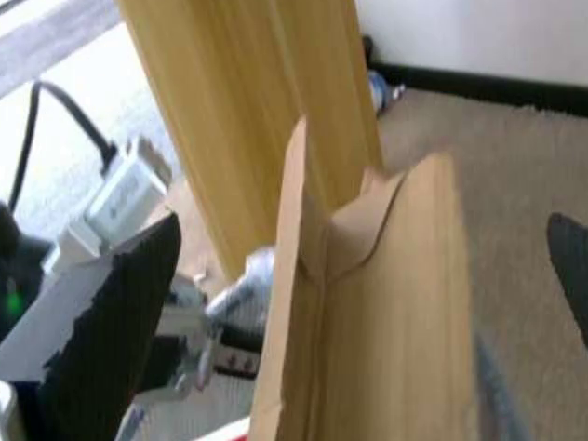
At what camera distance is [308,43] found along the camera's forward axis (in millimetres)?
820

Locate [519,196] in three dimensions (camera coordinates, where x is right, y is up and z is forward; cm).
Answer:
(43.0, 3.4, 82.7)

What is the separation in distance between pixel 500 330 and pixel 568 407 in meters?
0.13

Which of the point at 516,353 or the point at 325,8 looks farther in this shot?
the point at 325,8

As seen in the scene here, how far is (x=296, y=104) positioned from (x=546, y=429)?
556 millimetres

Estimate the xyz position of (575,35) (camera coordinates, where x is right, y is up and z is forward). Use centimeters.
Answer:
(55.2, 27.2, 84.4)

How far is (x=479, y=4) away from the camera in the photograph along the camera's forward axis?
3.204ft

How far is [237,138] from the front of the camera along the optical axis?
76.4 cm

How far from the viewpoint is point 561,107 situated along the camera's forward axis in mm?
922

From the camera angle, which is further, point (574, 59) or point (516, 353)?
point (574, 59)

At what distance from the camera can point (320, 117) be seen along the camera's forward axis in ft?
2.87

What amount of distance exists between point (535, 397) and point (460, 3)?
0.70 metres

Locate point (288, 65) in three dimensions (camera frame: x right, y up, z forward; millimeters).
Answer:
(-7, 204, 802)

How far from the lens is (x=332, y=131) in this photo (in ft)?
2.96

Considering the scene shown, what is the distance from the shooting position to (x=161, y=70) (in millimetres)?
667

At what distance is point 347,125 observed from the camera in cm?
92.6

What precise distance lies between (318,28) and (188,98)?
0.27 meters

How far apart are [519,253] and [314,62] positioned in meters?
0.44

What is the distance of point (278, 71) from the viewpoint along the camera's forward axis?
79.1cm

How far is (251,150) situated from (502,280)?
454 millimetres
